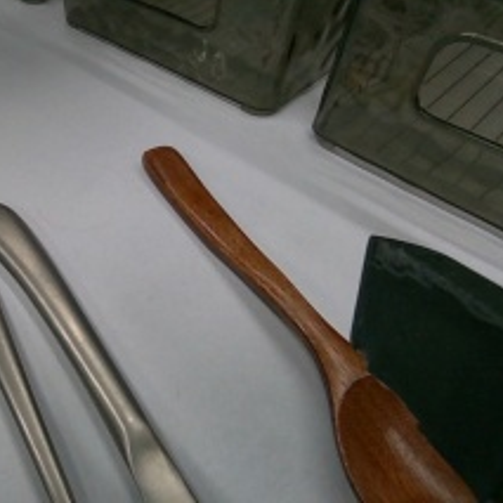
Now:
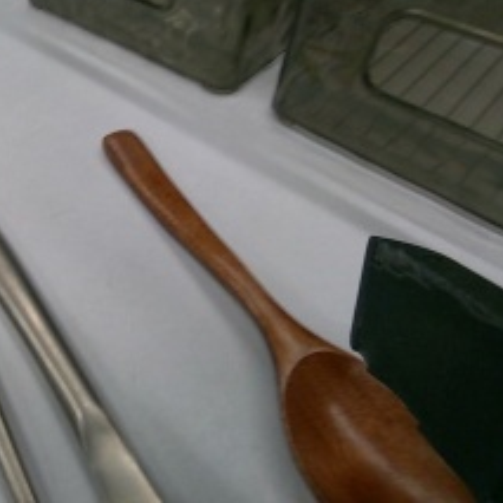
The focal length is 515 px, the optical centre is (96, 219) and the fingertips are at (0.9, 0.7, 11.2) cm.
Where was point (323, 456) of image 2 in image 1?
[381, 484]
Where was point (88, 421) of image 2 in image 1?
[132, 437]
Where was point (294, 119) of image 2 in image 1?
[335, 142]
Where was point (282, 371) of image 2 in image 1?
[334, 394]
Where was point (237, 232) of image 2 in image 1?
[281, 251]
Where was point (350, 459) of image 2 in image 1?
[409, 489]
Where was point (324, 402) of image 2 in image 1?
[381, 428]
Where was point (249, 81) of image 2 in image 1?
[289, 103]
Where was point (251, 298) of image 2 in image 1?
[299, 317]
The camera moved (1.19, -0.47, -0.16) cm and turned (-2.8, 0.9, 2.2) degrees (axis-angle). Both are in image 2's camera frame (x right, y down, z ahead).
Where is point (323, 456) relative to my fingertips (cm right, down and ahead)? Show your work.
In image 1: (381, 484)
Lens distortion: small
With the camera's turn undone = (381, 484) rotated by (2.8, -0.9, -2.2) degrees = (373, 440)
Shift in x = 373 - 323 = 50 px
Pixels from centre = 373 - 96 = 277 px
Depth = (focal length * move right - pixels from centre * move ahead) / shift = (515 * 1.19 - 277 * (-0.16)) / 50 = (612.85 - (-44.32)) / 50 = 657.17 / 50 = 13.1 cm
Right of the camera = (x - centre x) * depth / focal length = (323 - 96) * 13.1 / 515 = 5.8 cm
Down from the camera = (y - centre y) * depth / focal length = (456 - 219) * 13.1 / 515 = 6.0 cm
Offset = (right, down, depth) - fingertips = (5.8, 6.0, 13.1) - (0.9, 0.7, 11.2) = (4.9, 5.3, 1.9) cm
Is that point where the fingertips would close? no
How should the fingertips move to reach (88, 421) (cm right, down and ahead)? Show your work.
In image 1: (132, 437)
Lens distortion: small
With the camera's turn undone = (132, 437) rotated by (2.8, -0.9, -2.2) degrees = (131, 406)
Shift in x = 131 - 88 = 43 px
Pixels from centre = 131 - 96 = 35 px
Depth = (focal length * move right - pixels from centre * move ahead) / shift = (515 * 1.19 - 35 * (-0.16)) / 43 = (612.85 - (-5.6)) / 43 = 618.45 / 43 = 14.4 cm
Right of the camera = (x - centre x) * depth / focal length = (88 - 96) * 14.4 / 515 = -0.2 cm
Down from the camera = (y - centre y) * depth / focal length = (421 - 219) * 14.4 / 515 = 5.6 cm
Offset = (right, down, depth) - fingertips = (-0.2, 5.6, 14.4) - (0.9, 0.7, 11.2) = (-1.1, 4.9, 3.2) cm
Is that point where the fingertips would close? no
